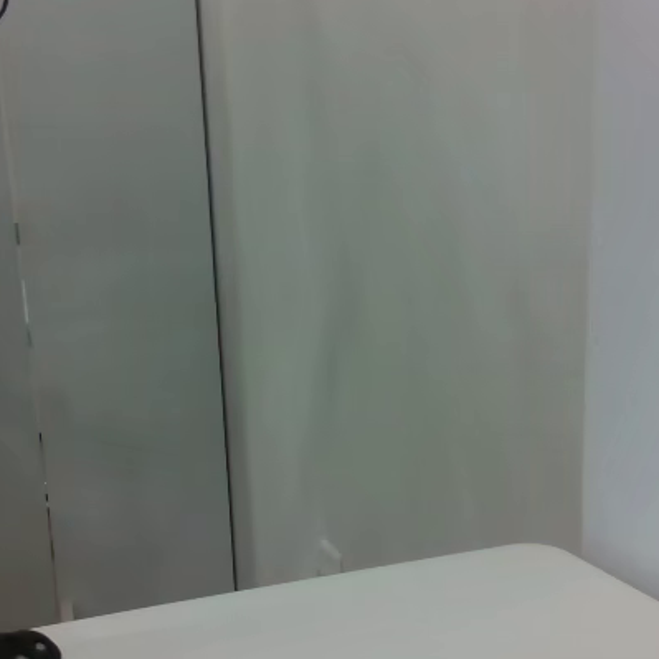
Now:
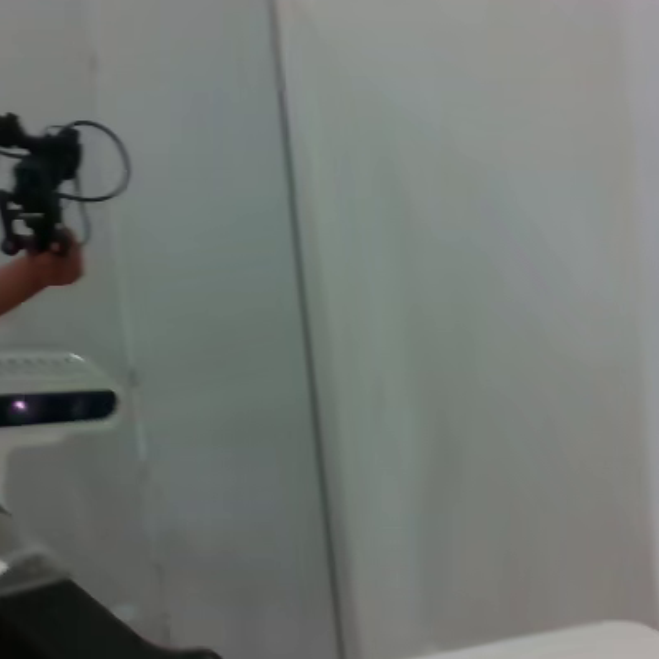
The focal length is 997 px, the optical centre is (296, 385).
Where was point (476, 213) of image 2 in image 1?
[404, 70]
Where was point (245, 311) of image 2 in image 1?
[143, 165]
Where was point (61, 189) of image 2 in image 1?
out of view
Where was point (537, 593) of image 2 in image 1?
[439, 489]
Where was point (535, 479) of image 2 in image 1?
[447, 371]
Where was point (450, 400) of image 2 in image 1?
[361, 279]
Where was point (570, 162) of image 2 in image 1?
[517, 14]
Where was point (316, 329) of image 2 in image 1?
[220, 191]
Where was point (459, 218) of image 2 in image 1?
[385, 74]
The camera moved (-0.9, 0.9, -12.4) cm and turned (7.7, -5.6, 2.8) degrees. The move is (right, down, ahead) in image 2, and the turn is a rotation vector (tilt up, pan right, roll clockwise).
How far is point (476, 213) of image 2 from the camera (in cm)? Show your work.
In image 1: (404, 70)
Lens distortion: small
With the camera's turn undone = (404, 70) rotated by (-7.7, 5.6, -2.8) degrees = (487, 202)
Parallax in x = 487 − 476 = 11 px
Pixels from centre = 487 − 296 = 191 px
Depth = (focal length × move right − pixels from centre × move ahead) ÷ parallax = (997 × (-0.9) − 191 × (-12.4)) ÷ 11 = (-897.3 − (-2368.4)) ÷ 11 = 1471.1 ÷ 11 = 133.7 cm
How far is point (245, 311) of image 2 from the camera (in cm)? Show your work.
In image 1: (143, 165)
Lens distortion: small
With the camera's turn undone = (143, 165) rotated by (-7.7, 5.6, -2.8) degrees = (237, 309)
Parallax in x = 237 − 245 = -8 px, too small to triangulate
Estimated depth ≈ 212.6 cm
